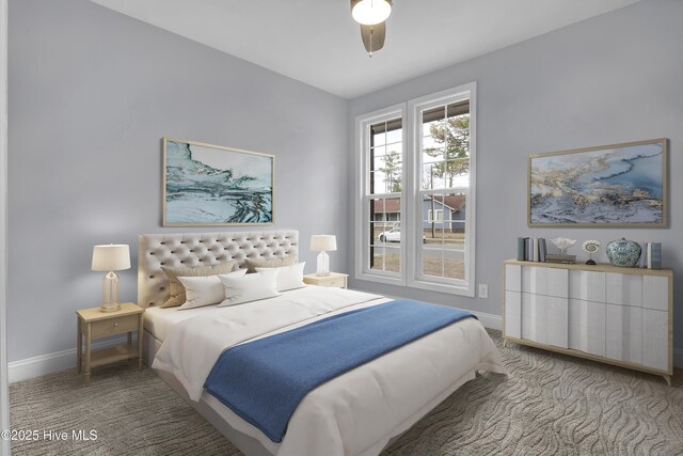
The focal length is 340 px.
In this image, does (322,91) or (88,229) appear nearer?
(88,229)

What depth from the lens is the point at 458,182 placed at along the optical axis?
14.2 feet

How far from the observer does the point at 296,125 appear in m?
4.67

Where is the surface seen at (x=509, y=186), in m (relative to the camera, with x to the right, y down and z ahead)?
(1.87, -0.46, 3.83)

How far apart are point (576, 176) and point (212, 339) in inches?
141

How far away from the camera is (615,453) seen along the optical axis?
1.94 meters

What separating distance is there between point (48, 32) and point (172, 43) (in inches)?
39.3

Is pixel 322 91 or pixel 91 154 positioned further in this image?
pixel 322 91

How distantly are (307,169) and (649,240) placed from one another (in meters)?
3.78

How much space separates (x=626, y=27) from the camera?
10.3ft

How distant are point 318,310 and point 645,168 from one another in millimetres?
3139

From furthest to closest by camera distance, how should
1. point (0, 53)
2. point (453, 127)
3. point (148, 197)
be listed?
point (453, 127) > point (148, 197) > point (0, 53)

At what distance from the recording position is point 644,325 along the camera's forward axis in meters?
2.79

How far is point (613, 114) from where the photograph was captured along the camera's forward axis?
3.22 m

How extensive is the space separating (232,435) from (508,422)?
5.66ft

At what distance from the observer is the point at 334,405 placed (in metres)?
1.58

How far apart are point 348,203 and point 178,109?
107 inches

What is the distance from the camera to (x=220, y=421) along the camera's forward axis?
2.08m

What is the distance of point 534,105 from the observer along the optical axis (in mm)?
3660

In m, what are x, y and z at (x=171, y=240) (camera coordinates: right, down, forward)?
(-1.66, 0.12, 3.36)

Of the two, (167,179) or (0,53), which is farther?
(167,179)

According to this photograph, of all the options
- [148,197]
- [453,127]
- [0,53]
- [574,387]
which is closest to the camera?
[0,53]

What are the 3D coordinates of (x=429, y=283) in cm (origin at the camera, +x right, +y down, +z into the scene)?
(116, 73, 455)
